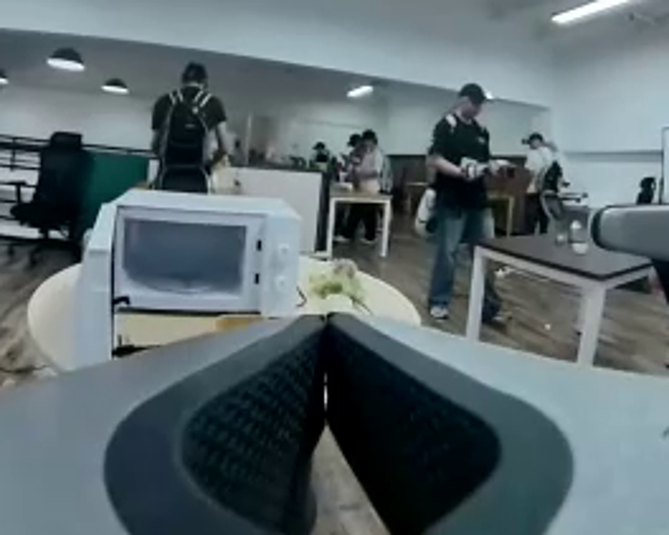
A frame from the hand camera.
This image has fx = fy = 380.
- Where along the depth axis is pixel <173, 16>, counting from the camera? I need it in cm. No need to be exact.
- 301cm.
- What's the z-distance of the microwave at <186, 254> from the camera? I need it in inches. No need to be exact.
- 41in.
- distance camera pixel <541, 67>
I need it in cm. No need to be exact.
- 468cm.
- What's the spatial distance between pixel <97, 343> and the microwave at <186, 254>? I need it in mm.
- 551mm.
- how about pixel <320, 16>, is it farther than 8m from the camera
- Nope.
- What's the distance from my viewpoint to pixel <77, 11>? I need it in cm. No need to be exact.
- 271cm.
